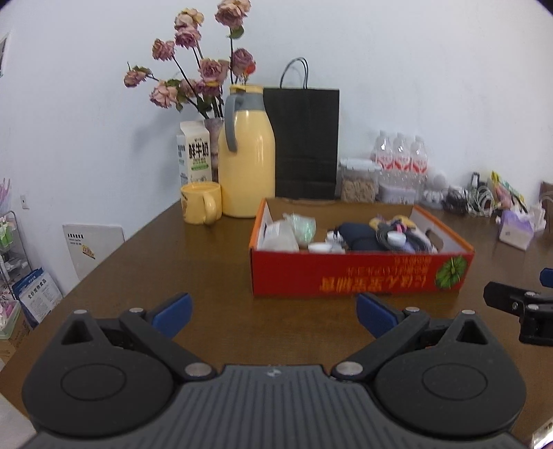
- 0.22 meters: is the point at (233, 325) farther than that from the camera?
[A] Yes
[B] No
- [A]
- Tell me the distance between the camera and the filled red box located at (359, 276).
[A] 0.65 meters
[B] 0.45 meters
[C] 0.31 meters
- [C]
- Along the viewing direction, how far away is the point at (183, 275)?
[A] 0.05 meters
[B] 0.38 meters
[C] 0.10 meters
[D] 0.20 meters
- [B]
